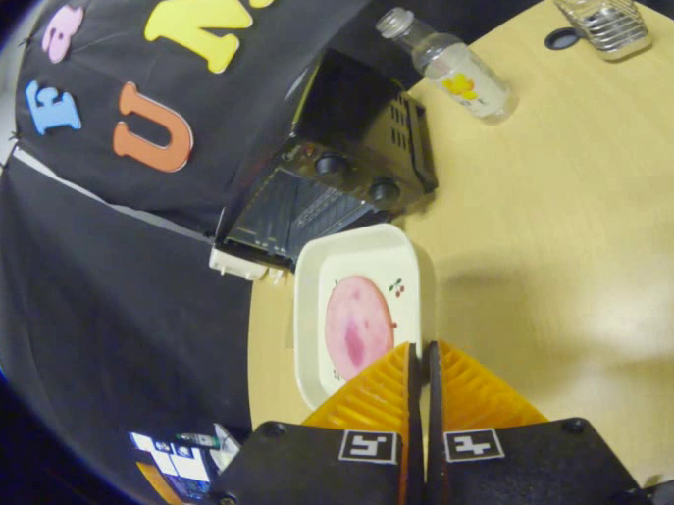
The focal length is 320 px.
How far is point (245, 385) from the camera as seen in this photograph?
3.924 feet

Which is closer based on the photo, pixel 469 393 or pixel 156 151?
pixel 469 393

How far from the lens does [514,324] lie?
0.23 metres

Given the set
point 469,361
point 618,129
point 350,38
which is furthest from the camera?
point 350,38

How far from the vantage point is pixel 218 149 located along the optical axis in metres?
0.76

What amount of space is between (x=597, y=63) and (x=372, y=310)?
37.5 cm

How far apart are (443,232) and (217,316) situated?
116.5 cm

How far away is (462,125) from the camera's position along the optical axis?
36.7 cm

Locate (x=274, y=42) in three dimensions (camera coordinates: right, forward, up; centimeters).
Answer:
(-15.9, 48.4, 45.3)

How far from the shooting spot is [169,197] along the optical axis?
919 mm

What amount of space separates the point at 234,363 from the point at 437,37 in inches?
53.59

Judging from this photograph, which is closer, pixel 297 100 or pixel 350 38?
pixel 297 100

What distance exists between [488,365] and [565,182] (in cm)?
20.6

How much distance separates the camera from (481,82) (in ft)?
0.85

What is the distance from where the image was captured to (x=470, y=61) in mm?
243

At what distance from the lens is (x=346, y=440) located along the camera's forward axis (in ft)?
0.23

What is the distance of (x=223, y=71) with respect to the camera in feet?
1.79

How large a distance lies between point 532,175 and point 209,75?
67.6cm

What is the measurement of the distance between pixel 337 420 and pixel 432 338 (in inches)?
2.79

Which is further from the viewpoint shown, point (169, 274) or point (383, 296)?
point (169, 274)

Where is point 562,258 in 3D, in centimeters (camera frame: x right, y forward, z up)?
(18.4, 21.0, -1.0)

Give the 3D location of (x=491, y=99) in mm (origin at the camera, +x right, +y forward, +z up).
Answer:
(161, 274, 192)

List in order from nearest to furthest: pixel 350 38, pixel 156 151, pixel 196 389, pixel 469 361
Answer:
pixel 469 361 < pixel 350 38 < pixel 156 151 < pixel 196 389
